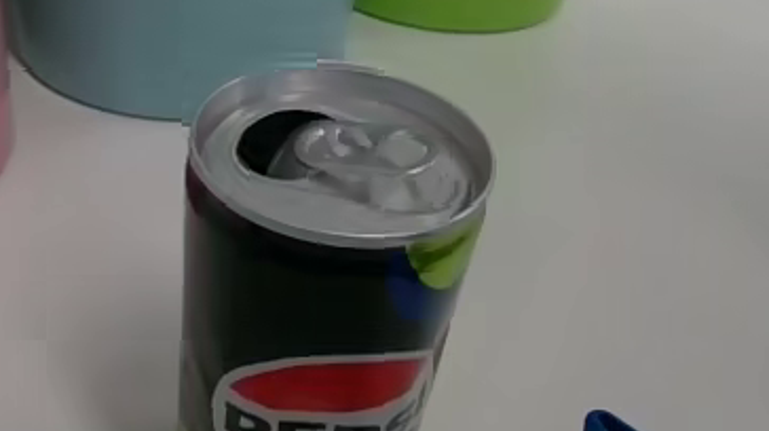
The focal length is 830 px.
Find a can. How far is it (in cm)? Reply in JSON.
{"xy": [326, 254], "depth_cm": 12.5}
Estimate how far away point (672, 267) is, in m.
0.283
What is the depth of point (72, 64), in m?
0.324
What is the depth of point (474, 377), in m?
0.238
